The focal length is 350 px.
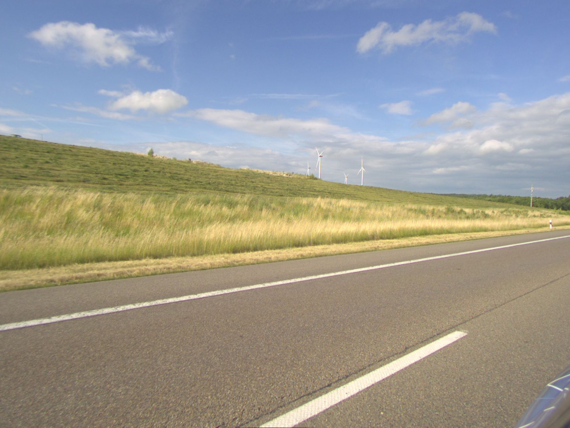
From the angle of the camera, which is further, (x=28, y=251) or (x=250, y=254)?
(x=250, y=254)

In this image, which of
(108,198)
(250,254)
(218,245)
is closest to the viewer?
(250,254)

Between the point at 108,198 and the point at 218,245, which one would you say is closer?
the point at 218,245

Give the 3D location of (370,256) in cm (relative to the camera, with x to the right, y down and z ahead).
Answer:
(294, 143, 1231)

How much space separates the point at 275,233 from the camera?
16.4 m

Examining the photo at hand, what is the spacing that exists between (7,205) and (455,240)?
2525 centimetres

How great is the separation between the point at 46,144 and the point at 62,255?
58725mm

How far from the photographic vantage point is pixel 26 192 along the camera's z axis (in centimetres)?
2175

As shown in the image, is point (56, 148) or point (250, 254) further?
point (56, 148)

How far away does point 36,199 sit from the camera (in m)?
20.5

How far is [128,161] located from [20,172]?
24.9 m

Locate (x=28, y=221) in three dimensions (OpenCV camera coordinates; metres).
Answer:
(-12.19, 0.34, 16.47)

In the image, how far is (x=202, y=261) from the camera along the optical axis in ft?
34.2

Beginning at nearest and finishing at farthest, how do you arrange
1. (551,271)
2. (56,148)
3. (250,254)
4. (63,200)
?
(551,271) → (250,254) → (63,200) → (56,148)

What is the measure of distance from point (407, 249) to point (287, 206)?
23.0 metres

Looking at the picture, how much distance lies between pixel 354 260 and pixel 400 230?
1209 cm

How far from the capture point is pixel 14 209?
63.2 feet

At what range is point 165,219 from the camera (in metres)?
21.1

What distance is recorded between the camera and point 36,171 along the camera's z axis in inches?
1277

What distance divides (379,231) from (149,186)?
25.4 metres

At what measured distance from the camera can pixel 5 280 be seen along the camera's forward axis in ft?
25.1

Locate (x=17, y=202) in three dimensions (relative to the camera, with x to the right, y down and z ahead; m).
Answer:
(-15.37, -0.62, 19.89)

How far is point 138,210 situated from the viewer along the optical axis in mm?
21318
